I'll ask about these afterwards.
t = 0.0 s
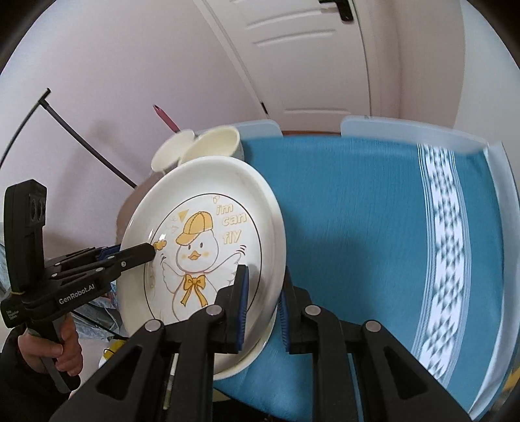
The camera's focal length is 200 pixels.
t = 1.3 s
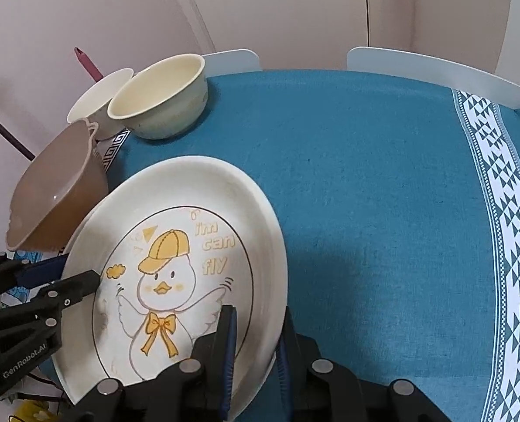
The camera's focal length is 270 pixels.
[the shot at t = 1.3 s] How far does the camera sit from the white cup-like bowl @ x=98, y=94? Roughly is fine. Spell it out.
Two hundred ninety-three millimetres
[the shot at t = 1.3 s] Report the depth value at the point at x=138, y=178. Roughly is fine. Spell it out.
One hundred sixty-five millimetres
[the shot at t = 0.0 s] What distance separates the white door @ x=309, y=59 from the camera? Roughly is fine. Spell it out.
Seven hundred forty-six millimetres
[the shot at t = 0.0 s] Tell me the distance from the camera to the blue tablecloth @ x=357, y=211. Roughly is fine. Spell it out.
One hundred ninety-seven millimetres
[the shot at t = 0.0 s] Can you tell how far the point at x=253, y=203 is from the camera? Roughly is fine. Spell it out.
One hundred twenty-eight millimetres
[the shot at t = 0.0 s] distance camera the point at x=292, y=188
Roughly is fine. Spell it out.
Two hundred forty-three millimetres
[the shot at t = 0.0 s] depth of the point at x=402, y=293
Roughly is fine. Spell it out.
One hundred forty-two millimetres
